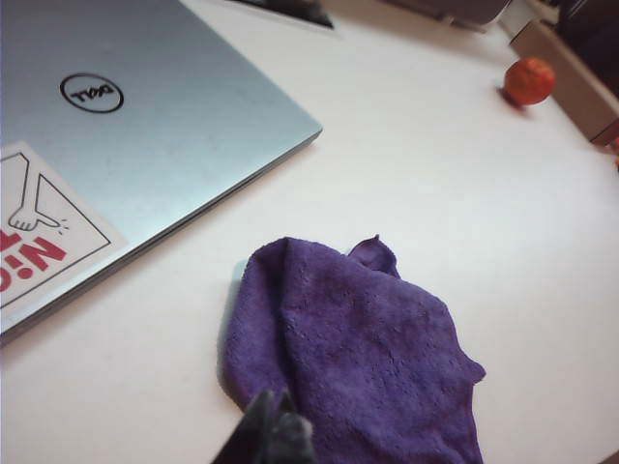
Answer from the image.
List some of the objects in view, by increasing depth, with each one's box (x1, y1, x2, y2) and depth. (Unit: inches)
1. purple cloth: [223, 237, 485, 464], 11.7 in
2. silver laptop: [0, 0, 321, 342], 12.2 in
3. orange fruit: [503, 57, 556, 105], 27.9 in

